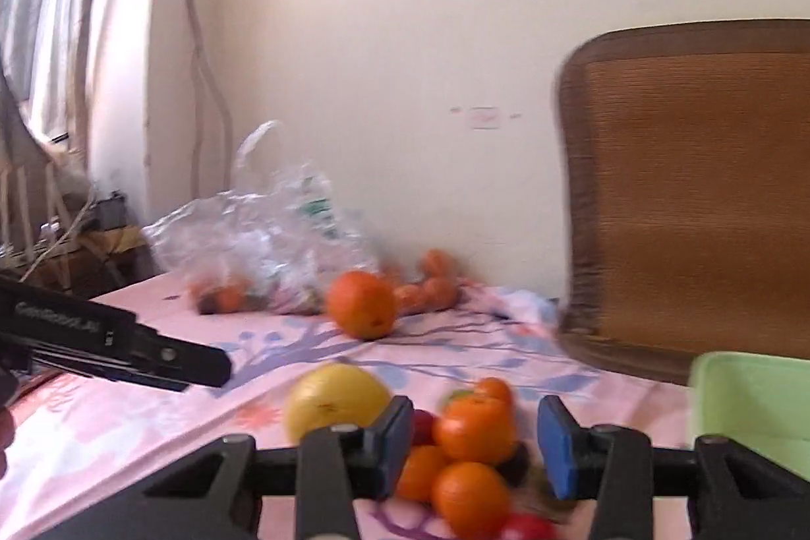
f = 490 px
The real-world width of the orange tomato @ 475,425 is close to 4 centimetres.
